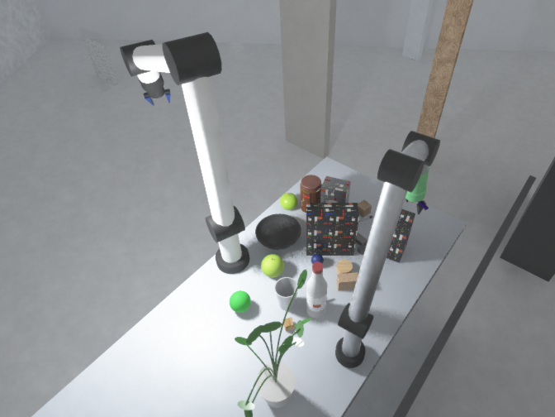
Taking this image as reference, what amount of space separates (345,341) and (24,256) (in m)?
2.141

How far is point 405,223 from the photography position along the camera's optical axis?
4.233 feet

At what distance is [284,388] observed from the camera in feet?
3.382

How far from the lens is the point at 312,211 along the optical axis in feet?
4.229

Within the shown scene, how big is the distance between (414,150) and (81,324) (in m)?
1.957

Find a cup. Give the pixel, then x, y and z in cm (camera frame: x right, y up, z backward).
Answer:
(286, 290), at (2.9, -25.9, -129.1)

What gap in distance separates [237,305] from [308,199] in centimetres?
47.2

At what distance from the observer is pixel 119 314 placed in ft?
7.121

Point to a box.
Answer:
(346, 281)

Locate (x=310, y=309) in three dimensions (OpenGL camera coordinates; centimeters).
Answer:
(10.0, -30.7, -123.7)

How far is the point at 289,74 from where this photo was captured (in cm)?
267.2

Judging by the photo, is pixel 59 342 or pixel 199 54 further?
pixel 59 342

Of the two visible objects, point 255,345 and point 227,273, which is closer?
point 255,345

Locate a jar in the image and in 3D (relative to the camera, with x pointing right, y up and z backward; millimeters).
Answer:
(310, 190), at (119, 64, -1465)

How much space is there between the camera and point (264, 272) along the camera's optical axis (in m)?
1.339

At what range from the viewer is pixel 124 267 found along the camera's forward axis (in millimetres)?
2376

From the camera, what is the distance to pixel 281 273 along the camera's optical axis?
1352 mm

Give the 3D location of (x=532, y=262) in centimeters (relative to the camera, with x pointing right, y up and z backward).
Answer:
(139.4, -29.7, -213.5)

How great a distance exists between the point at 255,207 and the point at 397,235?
1457mm

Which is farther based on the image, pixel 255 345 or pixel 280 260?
pixel 280 260
